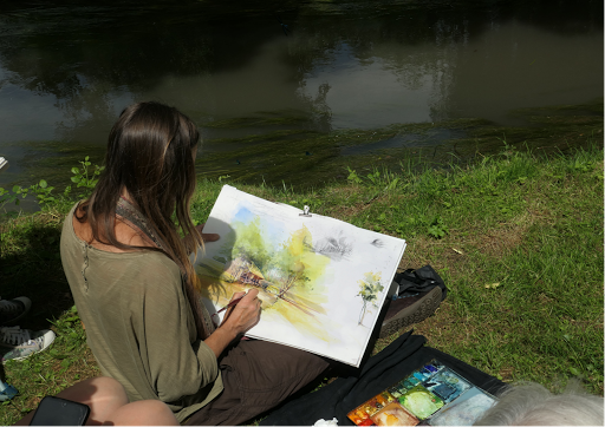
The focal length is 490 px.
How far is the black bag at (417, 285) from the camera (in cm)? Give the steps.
Endpoints: (394, 280), (446, 286)
Actual size ≈ 28.6 cm
Size in pixels = √((446 − 394)² + (286 − 280)²) = 52 px
Distance = focal length × actual size / size in pixels = 490 × 28.6 / 52 = 269.5 cm
